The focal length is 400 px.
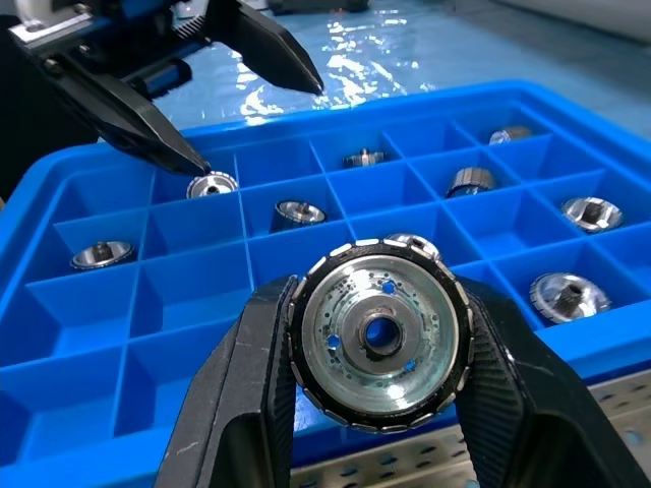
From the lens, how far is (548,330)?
0.454 feet

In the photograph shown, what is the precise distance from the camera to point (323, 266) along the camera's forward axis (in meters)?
0.082

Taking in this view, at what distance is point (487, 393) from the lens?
70 mm

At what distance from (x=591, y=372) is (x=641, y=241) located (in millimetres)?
107

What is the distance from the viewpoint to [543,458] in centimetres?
6.0

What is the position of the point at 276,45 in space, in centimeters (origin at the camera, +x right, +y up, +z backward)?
(-2.1, 9.3, -18.6)

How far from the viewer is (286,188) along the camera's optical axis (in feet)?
0.825

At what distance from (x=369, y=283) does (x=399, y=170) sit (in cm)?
19.3

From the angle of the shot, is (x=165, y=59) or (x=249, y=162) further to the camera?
(x=249, y=162)

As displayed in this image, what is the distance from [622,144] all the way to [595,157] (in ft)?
0.052

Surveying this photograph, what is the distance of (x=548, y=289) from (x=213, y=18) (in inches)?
8.11

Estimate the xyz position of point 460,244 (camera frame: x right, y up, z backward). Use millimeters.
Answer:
(73, 0, -208)

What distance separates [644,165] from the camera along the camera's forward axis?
218 mm

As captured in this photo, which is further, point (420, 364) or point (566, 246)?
point (566, 246)

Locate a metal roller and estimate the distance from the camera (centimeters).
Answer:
(380,333), 8.1 centimeters

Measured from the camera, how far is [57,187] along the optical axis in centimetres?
25.6

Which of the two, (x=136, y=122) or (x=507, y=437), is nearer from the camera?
(x=507, y=437)

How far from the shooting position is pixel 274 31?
0.185 meters
